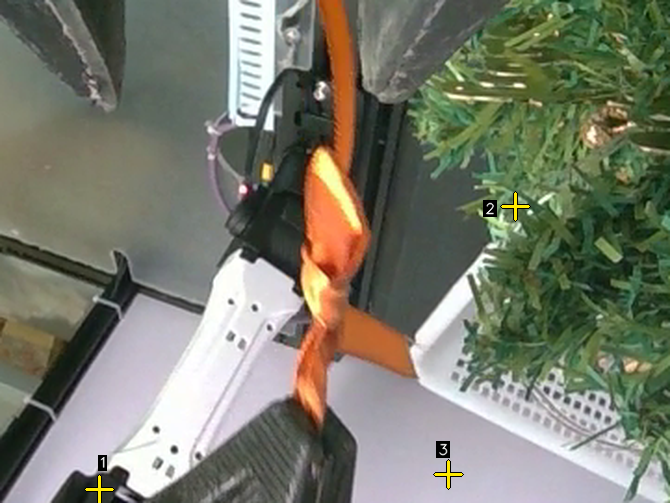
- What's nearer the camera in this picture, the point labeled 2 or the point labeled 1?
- Of the point labeled 2 and the point labeled 1, nearest the camera position is the point labeled 2.
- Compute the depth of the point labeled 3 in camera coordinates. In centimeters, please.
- The camera is separated from the point labeled 3 by 82.1 centimetres.
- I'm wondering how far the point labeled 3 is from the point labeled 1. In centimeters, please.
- From the point labeled 1 to the point labeled 3 it is 47.9 centimetres.
